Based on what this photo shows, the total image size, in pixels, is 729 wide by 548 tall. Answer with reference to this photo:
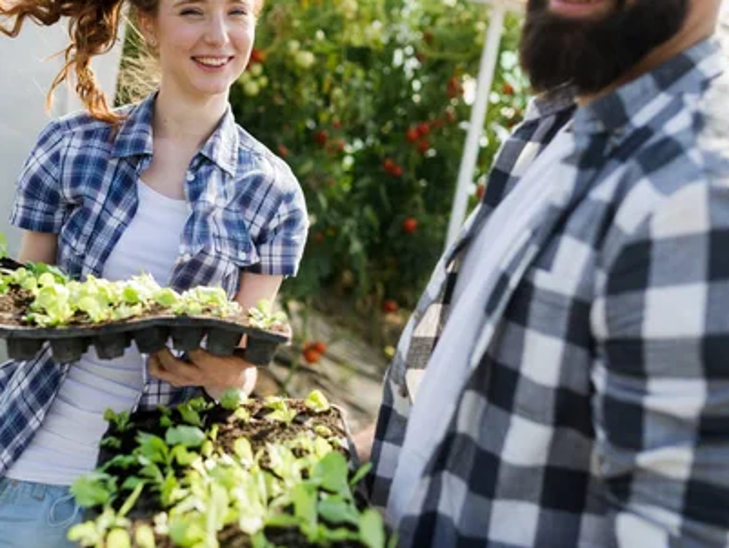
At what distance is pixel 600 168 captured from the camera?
1.15 metres

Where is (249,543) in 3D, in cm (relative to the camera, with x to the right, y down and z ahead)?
(-13, 31, 111)

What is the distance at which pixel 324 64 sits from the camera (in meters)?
4.69

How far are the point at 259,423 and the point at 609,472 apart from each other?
0.65 meters

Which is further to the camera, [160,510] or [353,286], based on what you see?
[353,286]

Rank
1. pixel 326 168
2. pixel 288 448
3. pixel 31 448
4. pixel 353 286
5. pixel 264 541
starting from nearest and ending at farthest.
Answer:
1. pixel 264 541
2. pixel 288 448
3. pixel 31 448
4. pixel 326 168
5. pixel 353 286

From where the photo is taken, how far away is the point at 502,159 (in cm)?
149

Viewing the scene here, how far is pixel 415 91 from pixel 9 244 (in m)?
2.48

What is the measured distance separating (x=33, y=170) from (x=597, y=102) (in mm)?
1166

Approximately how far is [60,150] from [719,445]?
4.47ft

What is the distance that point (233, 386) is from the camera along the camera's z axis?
1.72 meters

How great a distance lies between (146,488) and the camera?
1.30m

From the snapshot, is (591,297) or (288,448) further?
(288,448)

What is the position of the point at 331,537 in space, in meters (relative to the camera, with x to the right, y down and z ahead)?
(-0.04, 0.30, 1.11)

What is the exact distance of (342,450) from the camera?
1.48 m

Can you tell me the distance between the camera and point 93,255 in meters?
1.84

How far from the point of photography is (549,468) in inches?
46.2

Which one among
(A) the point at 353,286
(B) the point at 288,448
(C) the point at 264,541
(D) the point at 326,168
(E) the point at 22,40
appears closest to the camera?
(C) the point at 264,541

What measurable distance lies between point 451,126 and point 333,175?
876 millimetres

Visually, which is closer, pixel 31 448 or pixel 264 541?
pixel 264 541

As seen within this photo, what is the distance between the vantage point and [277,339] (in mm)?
1550

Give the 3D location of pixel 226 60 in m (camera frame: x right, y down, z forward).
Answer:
(-0.27, -0.42, 1.89)

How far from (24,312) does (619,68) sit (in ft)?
3.27
